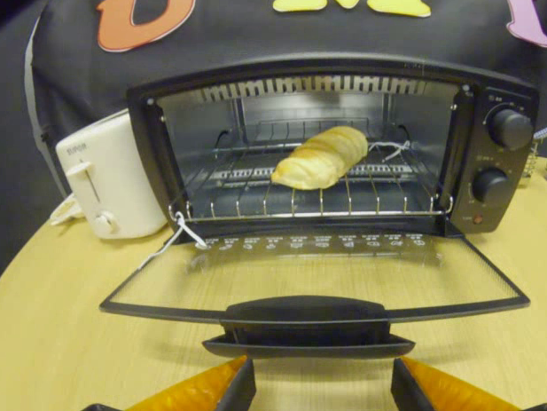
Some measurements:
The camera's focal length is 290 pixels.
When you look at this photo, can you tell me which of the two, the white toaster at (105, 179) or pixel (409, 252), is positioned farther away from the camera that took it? the white toaster at (105, 179)
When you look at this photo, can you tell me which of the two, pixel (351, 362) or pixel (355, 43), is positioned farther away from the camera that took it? pixel (355, 43)
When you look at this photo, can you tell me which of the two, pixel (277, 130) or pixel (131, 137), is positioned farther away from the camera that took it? pixel (277, 130)
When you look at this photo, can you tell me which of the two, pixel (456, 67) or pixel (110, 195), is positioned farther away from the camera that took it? pixel (110, 195)
